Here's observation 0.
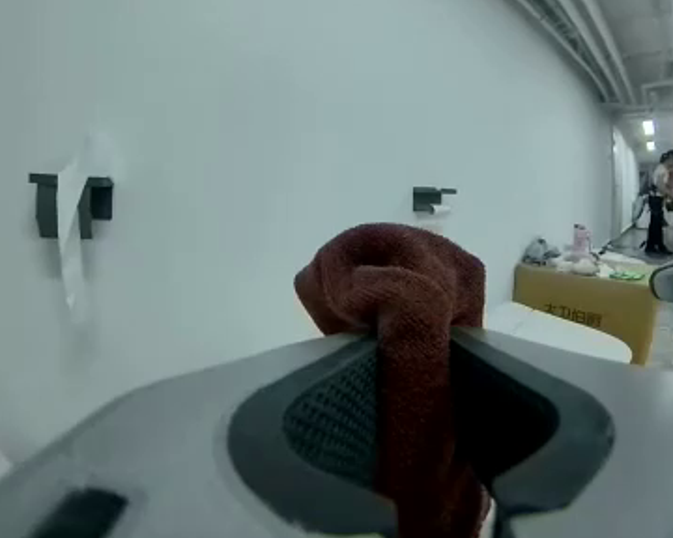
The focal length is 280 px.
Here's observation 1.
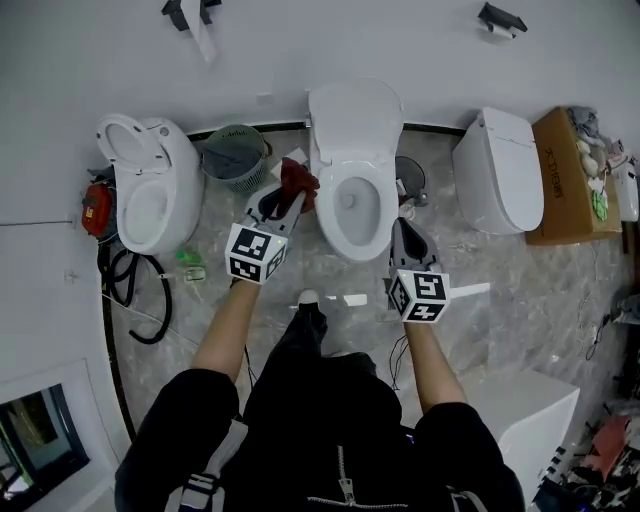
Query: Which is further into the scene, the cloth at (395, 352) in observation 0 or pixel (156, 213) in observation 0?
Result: Pixel (156, 213) in observation 0 sits farther back.
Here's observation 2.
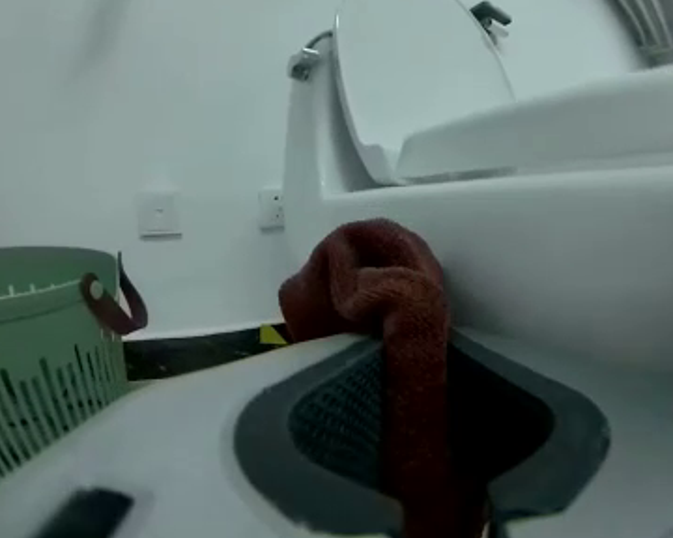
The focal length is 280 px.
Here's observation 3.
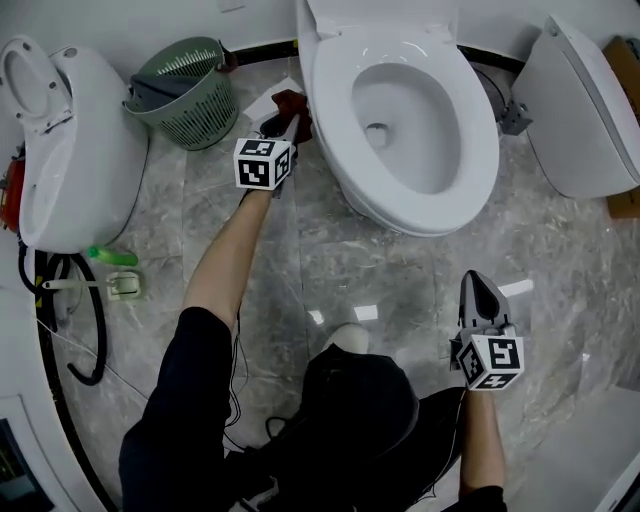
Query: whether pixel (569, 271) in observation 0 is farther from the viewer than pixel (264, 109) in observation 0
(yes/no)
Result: Yes.
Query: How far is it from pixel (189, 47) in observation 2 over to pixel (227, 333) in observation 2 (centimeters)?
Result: It's about 64.1 centimetres.
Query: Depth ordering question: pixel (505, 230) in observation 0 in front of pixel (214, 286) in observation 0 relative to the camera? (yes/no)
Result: No.
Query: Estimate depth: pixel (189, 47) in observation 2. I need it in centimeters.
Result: 49.5 centimetres, roughly.
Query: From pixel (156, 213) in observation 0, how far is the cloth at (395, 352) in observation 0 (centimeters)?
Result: The distance is about 78.6 centimetres.
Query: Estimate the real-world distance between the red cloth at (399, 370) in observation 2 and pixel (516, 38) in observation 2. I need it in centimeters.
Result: Around 145.6 centimetres.
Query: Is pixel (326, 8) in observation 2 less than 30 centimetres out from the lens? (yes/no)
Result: No.
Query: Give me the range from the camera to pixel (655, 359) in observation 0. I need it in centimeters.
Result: Depth: 118.7 centimetres.
